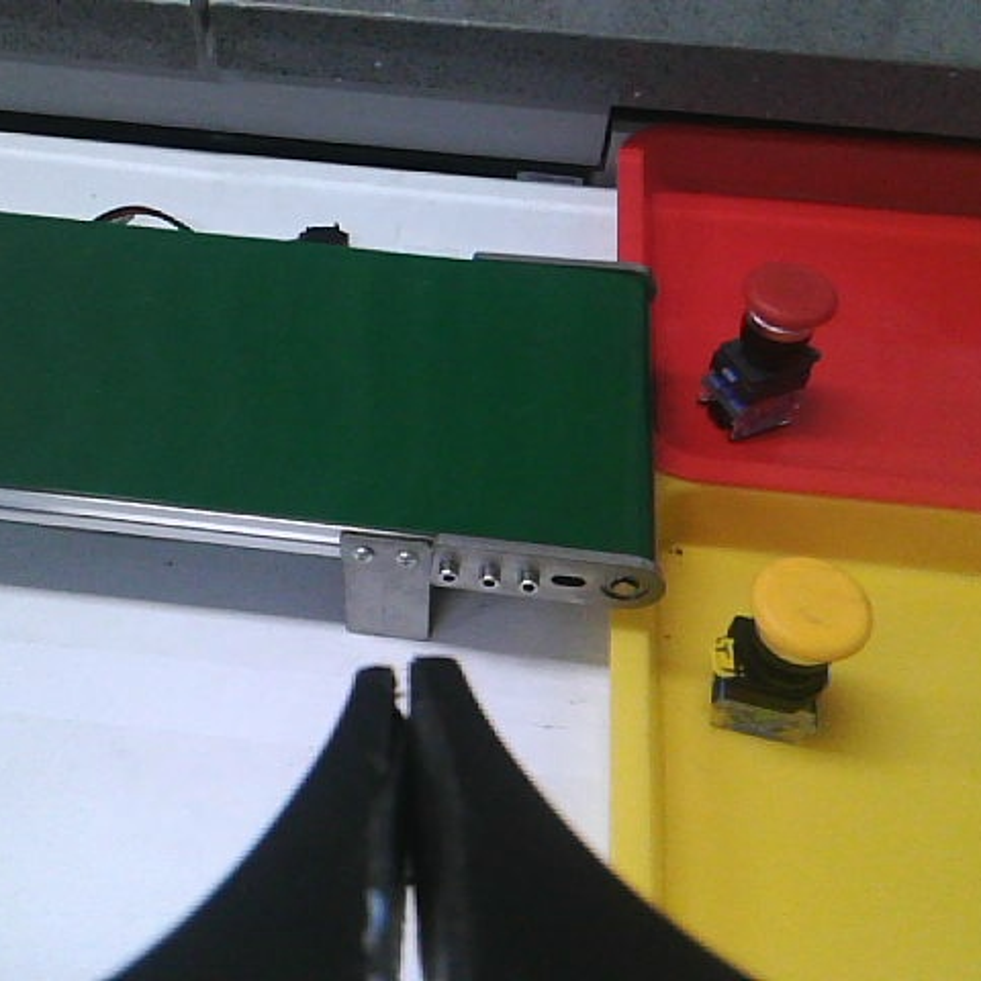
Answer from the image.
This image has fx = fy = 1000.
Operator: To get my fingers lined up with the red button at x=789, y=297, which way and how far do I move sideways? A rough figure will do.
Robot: It comes to 15 centimetres to the right.
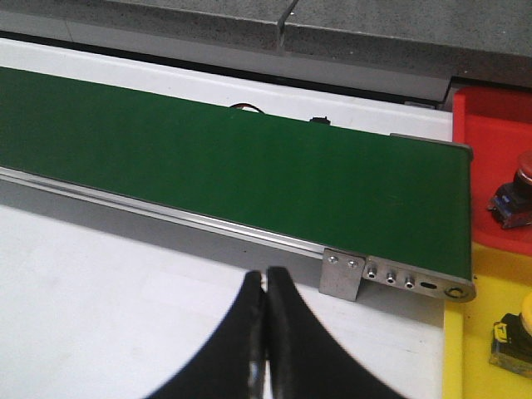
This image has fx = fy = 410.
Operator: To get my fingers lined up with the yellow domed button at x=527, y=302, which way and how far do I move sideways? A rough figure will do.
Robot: It comes to 18 centimetres to the right.
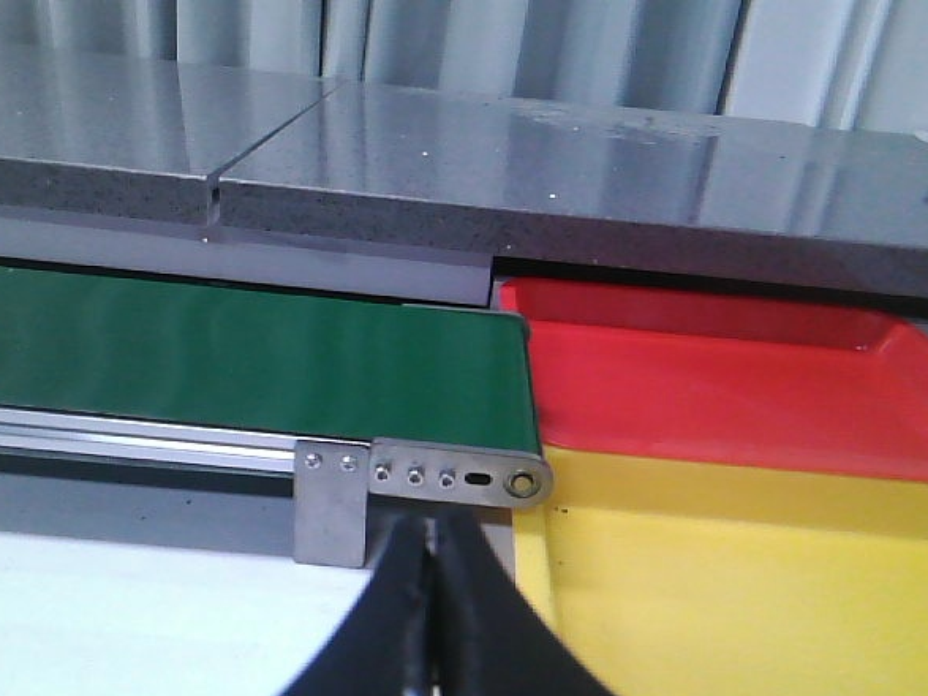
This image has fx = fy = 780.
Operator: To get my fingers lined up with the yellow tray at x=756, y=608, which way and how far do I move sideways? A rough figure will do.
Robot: It comes to 15 centimetres to the right.
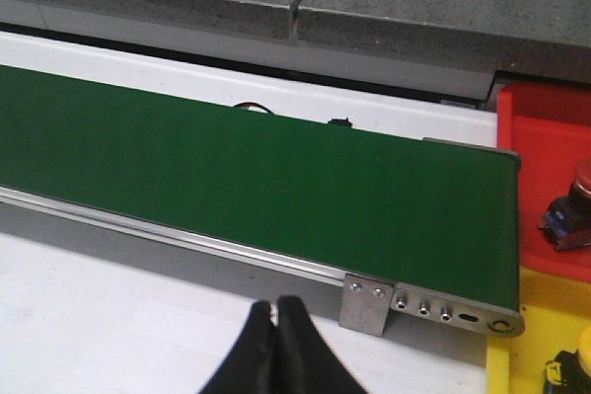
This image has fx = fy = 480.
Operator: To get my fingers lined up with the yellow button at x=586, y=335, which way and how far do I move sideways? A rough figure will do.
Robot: It comes to 18 centimetres to the right.
